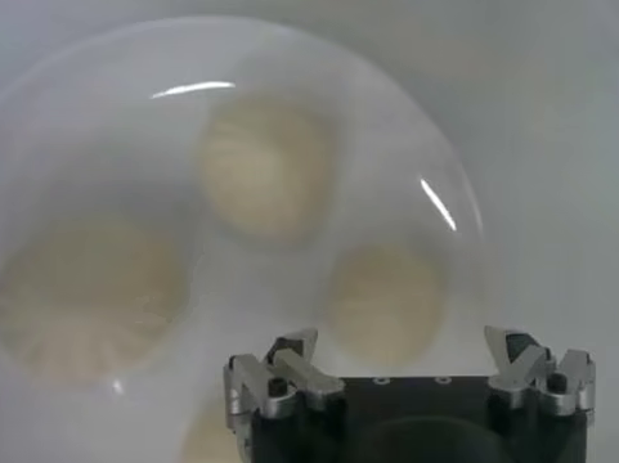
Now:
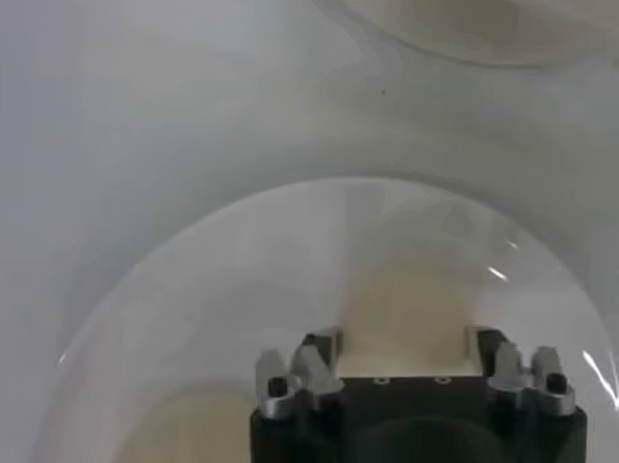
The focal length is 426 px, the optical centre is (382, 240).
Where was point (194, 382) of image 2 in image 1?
[85, 213]
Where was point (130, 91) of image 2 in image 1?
out of view
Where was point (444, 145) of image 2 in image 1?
[308, 16]
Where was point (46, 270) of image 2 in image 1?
out of view
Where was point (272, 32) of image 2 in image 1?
out of view
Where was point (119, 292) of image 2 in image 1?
out of view
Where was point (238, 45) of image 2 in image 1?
out of view
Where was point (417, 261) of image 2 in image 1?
[292, 104]
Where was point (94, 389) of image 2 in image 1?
out of view
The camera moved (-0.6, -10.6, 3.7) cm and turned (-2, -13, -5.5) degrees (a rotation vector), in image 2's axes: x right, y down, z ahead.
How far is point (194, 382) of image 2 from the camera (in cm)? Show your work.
Match in image 1: (85, 213)
Lens distortion: small
Corrected for the turn = (85, 213) rotated by (2, 13, 5.5) degrees = (214, 181)
Parallax in y = 181 - 382 = -201 px
Pixels from centre = 181 - 240 = -59 px
Depth = (focal length * move down - pixels from centre * move ahead) / parallax = (426 * (-10.6) - (-59) * 3.7) / (-201) = (-4515.6 - (-218.3)) / (-201) = -4297.3 / (-201) = 21.4 cm
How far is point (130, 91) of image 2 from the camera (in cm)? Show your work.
Match in image 1: out of view, so can't triangulate
Estimated depth: about 20.9 cm
